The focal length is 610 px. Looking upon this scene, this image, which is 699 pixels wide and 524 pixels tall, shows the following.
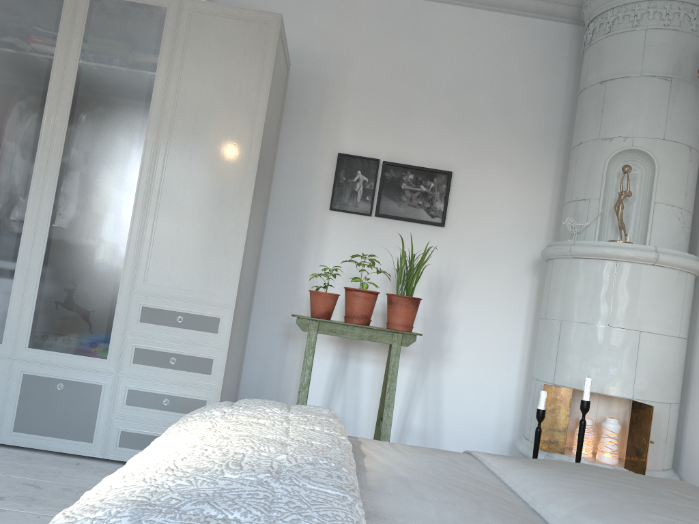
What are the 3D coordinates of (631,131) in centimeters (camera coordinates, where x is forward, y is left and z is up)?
(294, -137, 69)

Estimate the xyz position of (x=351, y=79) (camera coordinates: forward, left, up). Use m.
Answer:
(3.61, -0.01, 1.16)

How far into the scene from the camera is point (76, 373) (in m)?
2.75

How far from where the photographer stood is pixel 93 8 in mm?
6146

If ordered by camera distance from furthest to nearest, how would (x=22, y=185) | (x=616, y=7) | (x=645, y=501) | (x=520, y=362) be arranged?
(x=22, y=185) → (x=520, y=362) → (x=616, y=7) → (x=645, y=501)

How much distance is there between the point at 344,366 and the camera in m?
3.53

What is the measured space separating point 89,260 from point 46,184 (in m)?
2.71

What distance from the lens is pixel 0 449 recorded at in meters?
2.69

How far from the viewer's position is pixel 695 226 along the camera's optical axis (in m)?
3.26

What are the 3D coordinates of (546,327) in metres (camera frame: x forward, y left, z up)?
(3.10, -1.01, -0.28)

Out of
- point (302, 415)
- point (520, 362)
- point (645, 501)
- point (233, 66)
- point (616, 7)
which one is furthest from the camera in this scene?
point (520, 362)

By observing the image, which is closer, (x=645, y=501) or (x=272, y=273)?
(x=645, y=501)

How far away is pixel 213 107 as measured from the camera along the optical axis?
9.28 feet

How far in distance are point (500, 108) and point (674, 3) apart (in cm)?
102

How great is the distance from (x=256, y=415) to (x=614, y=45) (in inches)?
107

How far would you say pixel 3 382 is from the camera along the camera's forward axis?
2.74 metres

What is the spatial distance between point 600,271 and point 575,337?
34 cm

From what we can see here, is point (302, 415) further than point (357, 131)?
No

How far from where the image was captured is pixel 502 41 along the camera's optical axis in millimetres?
3650

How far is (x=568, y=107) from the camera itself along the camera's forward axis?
364cm

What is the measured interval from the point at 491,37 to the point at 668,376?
2.17m

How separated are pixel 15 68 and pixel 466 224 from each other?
4685 mm

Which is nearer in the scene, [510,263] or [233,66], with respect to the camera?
[233,66]
